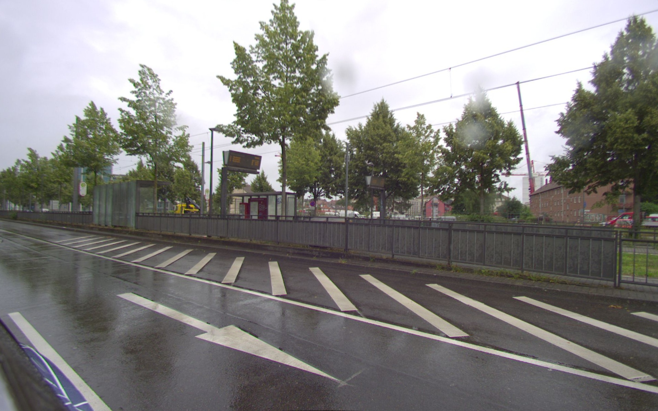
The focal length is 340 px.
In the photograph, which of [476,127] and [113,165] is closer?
[113,165]

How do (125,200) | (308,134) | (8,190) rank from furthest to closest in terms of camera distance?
(8,190)
(125,200)
(308,134)

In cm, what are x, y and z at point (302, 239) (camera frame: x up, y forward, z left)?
(-104, 1053, 66)

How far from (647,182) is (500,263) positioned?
24301mm

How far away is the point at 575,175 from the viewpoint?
25.6 m

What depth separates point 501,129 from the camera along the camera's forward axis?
96.3 ft

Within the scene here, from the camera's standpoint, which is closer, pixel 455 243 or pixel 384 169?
pixel 455 243

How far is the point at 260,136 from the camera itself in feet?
41.5

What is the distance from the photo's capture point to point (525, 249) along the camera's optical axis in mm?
6644

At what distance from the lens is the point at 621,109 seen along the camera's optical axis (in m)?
21.1

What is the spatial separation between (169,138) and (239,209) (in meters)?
15.2

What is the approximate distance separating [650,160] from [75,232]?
3792 centimetres

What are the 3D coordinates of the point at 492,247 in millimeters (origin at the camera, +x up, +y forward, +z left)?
(-865, 6991, -3454)

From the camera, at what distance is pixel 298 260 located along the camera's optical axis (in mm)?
9564

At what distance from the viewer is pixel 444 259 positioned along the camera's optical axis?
7605mm

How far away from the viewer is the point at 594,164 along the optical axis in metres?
23.6

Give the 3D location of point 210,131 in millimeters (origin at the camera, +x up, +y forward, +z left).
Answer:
(2960, 14196, 4694)

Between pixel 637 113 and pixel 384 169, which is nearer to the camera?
pixel 637 113

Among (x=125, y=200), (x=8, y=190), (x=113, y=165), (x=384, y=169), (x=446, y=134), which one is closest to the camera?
(x=125, y=200)

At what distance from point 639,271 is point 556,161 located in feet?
71.3

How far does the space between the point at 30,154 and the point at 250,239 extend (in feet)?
127

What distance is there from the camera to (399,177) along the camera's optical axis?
3260cm

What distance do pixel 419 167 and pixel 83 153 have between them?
22.4 m
